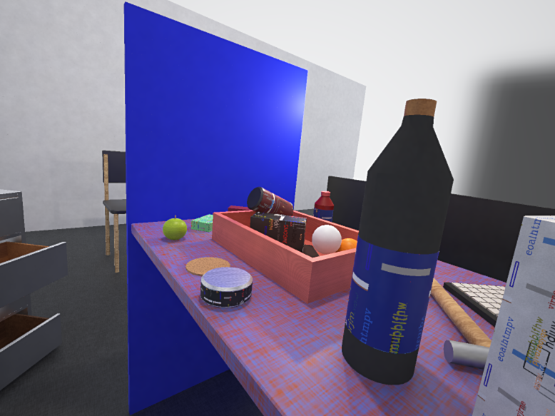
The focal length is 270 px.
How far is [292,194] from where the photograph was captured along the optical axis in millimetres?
1200

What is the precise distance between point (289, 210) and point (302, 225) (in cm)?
11.6

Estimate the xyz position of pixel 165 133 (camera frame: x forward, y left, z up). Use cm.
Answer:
(83.1, 34.3, 22.8)

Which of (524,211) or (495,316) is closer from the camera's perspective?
(495,316)

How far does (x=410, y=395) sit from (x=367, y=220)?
0.194 m

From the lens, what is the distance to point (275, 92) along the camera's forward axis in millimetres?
1039

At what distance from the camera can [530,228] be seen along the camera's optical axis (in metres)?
0.204

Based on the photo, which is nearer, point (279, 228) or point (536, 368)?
point (536, 368)

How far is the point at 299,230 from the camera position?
64.4cm

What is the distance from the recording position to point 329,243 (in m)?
0.584

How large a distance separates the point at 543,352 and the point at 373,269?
0.453ft

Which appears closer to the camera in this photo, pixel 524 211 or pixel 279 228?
pixel 279 228

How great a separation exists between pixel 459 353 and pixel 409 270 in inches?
6.22

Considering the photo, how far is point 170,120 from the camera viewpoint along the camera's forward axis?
831mm

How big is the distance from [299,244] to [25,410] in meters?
1.127

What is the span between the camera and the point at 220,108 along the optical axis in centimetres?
91.9

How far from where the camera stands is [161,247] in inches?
25.58

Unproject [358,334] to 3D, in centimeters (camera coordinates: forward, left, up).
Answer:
(31.3, -9.4, -14.6)

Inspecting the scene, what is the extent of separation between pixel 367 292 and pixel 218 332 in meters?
0.205

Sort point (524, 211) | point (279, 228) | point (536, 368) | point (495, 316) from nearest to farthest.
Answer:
1. point (536, 368)
2. point (495, 316)
3. point (279, 228)
4. point (524, 211)

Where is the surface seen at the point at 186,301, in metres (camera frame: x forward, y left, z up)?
(0.460, 0.154, -0.158)

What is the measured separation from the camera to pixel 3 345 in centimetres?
117.8

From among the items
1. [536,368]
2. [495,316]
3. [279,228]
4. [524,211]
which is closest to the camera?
[536,368]
